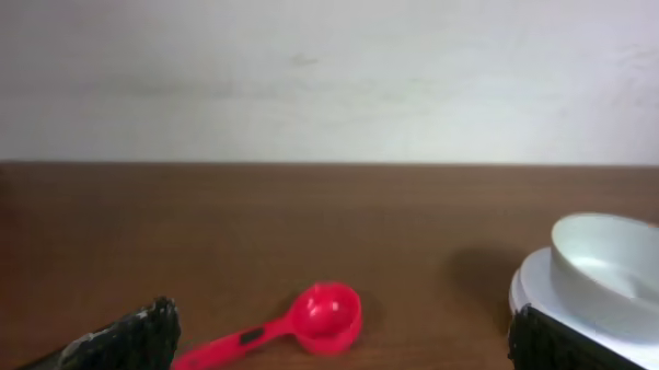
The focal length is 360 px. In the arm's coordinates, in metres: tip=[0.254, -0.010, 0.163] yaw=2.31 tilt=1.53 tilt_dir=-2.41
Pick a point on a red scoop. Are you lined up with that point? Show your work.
Red scoop: at (322, 319)
Spot straight below the gripper: below the image
Offset right in the image ≈ -0.022 m
Offset up in the image ≈ 0.161 m
Image right, in the arm's axes = (cos(yaw), sin(yaw)) = (cos(2.31), sin(2.31)) = (-0.674, 0.739)
Image up, in the arm's axes = (-sin(yaw), cos(yaw)) = (-0.739, -0.674)
Move = offset right · image right + offset up · image up = -0.022 · (-0.674, 0.739) + 0.161 · (-0.739, -0.674) = (-0.104, -0.125) m
Target = tip + move = (0.254, -0.010) + (-0.104, -0.125) = (0.150, -0.135) m
Distance to move = √((-0.104)² + (-0.125)²) = 0.163 m
Lined up (within 0.02 m)? 0.163 ≥ 0.02, so no
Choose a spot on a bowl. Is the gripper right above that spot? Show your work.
Bowl: at (626, 275)
Spot straight below the gripper: below the image
Offset right in the image ≈ 0.252 m
Offset up in the image ≈ 0.178 m
Image right, in the arm's axes = (cos(yaw), sin(yaw)) = (cos(2.31), sin(2.31)) = (-0.674, 0.739)
Image up, in the arm's axes = (-sin(yaw), cos(yaw)) = (-0.739, -0.674)
Move = offset right · image right + offset up · image up = 0.252 · (-0.674, 0.739) + 0.178 · (-0.739, -0.674) = (-0.301, 0.066) m
Target = tip + move = (0.254, -0.010) + (-0.301, 0.066) = (-0.047, 0.056) m
Distance to move = √((-0.301)² + 0.066²) = 0.308 m
Lined up (within 0.02 m)? 0.308 ≥ 0.02, so no
